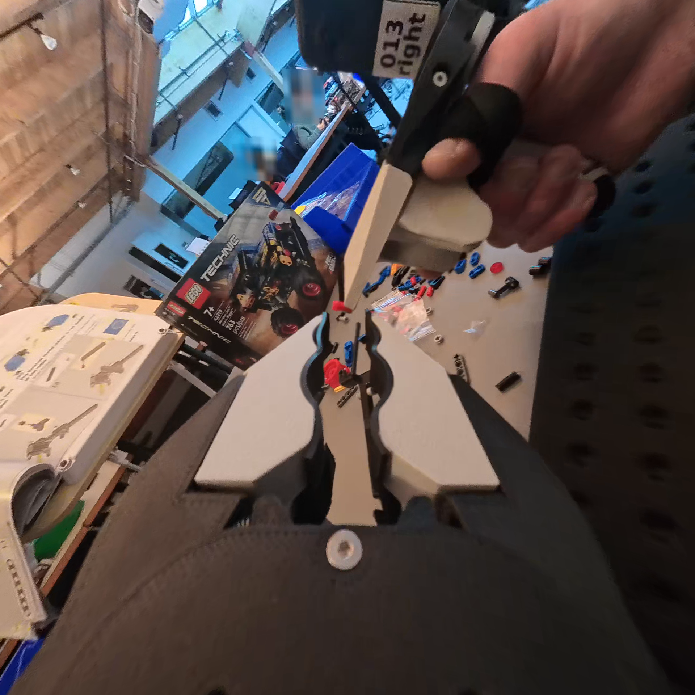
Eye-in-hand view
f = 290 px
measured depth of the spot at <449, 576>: 5 centimetres
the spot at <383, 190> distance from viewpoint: 13 centimetres
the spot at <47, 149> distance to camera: 427 centimetres
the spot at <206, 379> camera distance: 144 centimetres
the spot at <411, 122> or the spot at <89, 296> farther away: the spot at <89, 296>
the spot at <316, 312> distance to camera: 48 centimetres
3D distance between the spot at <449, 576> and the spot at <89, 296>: 64 centimetres
